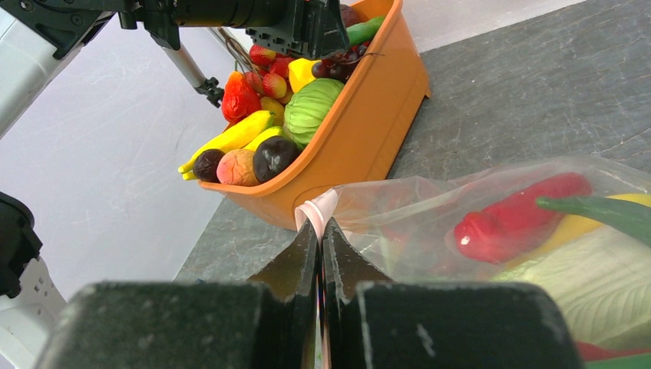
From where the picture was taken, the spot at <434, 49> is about 64.0 cm away.
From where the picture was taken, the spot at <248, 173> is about 43.0 cm away.
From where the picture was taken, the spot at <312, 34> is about 30.9 cm away.
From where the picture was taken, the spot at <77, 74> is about 68.2 cm away.
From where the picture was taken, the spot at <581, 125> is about 36.9 cm away.
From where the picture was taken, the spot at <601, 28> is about 43.0 cm away.
